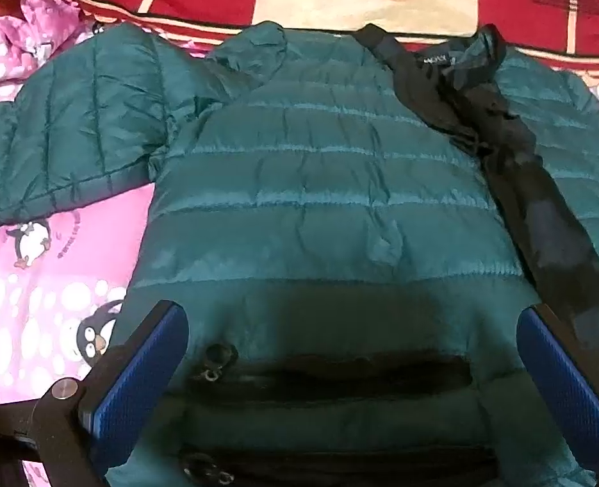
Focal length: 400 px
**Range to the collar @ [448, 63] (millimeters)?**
About 368 millimeters

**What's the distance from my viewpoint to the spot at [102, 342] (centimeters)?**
About 17.4 centimeters

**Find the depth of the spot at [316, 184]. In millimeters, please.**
About 215 millimeters

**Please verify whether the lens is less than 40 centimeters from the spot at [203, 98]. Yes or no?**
Yes

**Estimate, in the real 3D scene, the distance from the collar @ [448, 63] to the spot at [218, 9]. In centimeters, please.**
About 27.5 centimeters

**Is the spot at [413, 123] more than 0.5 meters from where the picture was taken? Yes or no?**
No

